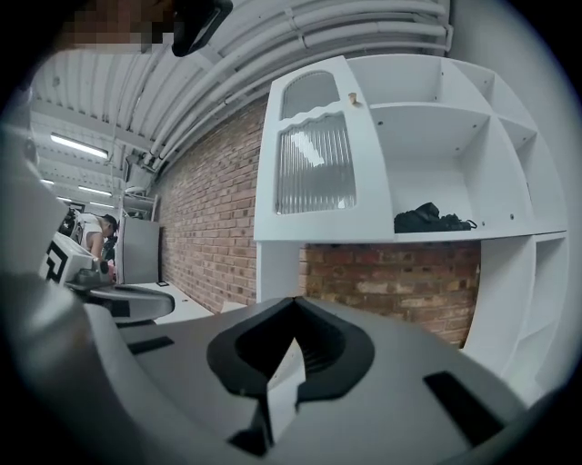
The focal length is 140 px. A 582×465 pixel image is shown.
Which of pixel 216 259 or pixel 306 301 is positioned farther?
pixel 216 259

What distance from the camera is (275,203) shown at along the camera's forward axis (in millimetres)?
317

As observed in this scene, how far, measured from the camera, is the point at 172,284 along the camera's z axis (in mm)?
1224

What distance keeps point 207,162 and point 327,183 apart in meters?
1.347

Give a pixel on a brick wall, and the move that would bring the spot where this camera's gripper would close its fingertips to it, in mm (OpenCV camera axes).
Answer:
(392,277), offset (381, 132, 340)

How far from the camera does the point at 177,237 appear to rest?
48.61 inches

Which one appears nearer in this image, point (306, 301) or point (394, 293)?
point (306, 301)

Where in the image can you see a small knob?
[353,97]

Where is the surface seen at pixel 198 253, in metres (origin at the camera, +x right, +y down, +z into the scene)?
(-0.787, 0.205, 0.996)

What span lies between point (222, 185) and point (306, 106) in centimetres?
84.5

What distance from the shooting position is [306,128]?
0.310 m

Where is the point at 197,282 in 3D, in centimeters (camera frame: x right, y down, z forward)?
(-80.9, 45.3, 97.6)

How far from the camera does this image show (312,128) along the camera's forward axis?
301mm

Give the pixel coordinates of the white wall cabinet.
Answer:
(454, 135)

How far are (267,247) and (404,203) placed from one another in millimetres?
462

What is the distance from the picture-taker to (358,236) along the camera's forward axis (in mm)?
228

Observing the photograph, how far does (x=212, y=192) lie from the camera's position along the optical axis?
3.269ft

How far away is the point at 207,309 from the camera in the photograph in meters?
0.889

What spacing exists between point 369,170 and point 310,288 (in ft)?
1.696

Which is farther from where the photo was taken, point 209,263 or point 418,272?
point 209,263
